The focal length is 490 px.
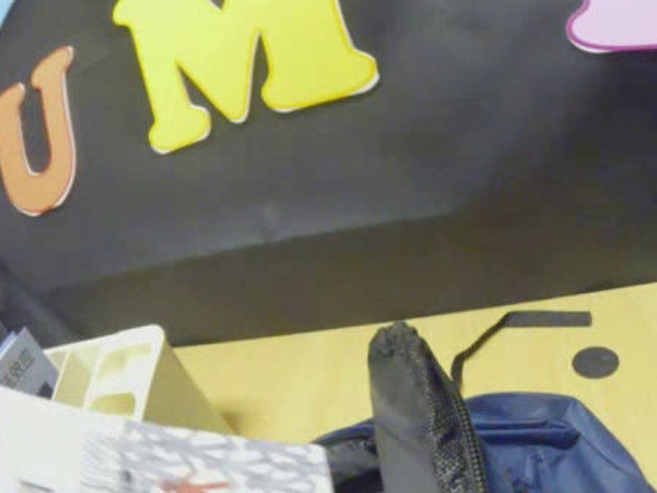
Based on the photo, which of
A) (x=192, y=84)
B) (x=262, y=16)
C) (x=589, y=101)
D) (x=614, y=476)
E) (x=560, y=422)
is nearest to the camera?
(x=614, y=476)

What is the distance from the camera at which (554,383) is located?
1.599ft

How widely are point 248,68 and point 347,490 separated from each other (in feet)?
1.823

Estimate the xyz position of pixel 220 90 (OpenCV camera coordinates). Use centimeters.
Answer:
(-15.9, -23.8, 62.2)

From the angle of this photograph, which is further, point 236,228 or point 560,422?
point 236,228

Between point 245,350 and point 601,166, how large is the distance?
2.051 feet

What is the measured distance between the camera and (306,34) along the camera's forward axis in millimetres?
544

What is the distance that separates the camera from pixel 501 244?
1.947ft

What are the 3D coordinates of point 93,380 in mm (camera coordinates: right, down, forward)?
(-297, 155, 519)

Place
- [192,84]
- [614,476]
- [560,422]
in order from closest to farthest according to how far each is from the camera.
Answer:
[614,476] → [560,422] → [192,84]

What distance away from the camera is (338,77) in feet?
1.827

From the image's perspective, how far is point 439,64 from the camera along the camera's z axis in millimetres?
503

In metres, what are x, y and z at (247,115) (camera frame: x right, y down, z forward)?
(-0.117, -0.196, 0.625)

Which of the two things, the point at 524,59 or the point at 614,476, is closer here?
the point at 614,476

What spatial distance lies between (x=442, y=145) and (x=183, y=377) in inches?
16.50

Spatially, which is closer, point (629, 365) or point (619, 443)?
point (619, 443)

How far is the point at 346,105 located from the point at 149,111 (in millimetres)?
315

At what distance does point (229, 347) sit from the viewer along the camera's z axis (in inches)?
32.89

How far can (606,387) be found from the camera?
448mm

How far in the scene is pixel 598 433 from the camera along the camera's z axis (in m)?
0.359

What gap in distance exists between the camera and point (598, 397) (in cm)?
44.1

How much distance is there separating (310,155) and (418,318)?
0.311 m

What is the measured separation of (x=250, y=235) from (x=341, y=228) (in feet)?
0.465
